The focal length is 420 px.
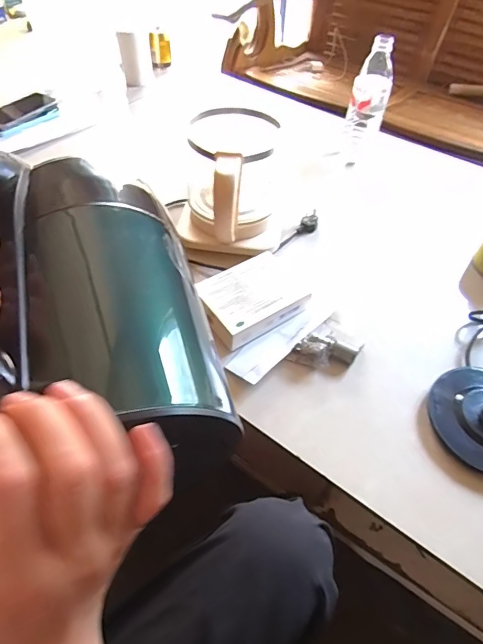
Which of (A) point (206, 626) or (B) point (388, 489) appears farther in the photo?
(B) point (388, 489)

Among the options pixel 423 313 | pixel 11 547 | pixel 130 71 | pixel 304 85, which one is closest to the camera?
pixel 11 547

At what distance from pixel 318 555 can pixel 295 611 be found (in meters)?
0.049

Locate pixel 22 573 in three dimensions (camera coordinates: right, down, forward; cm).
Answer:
(-8.6, 9.9, 16.4)

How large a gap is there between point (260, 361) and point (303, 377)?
63 millimetres

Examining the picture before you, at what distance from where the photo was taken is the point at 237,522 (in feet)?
1.253

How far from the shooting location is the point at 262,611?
326 mm

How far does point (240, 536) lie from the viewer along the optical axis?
0.366m

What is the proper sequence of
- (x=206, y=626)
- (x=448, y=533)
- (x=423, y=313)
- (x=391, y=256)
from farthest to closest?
(x=391, y=256) → (x=423, y=313) → (x=448, y=533) → (x=206, y=626)

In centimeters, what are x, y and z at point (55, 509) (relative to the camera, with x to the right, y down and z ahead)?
(-7.3, 7.3, 16.4)

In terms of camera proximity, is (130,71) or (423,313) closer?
(423,313)

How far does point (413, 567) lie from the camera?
0.717m

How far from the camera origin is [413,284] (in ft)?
2.389

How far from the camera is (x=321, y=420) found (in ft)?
1.689

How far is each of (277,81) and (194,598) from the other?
1.758 m

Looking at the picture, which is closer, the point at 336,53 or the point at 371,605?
the point at 371,605

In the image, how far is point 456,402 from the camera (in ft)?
1.704

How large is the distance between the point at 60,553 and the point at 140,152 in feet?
3.594

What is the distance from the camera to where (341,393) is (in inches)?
21.22

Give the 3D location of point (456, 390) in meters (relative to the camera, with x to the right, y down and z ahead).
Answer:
(0.273, 0.087, 0.531)

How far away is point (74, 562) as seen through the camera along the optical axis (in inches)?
6.79

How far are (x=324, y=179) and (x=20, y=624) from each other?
87.4 cm

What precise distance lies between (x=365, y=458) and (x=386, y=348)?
6.87 inches
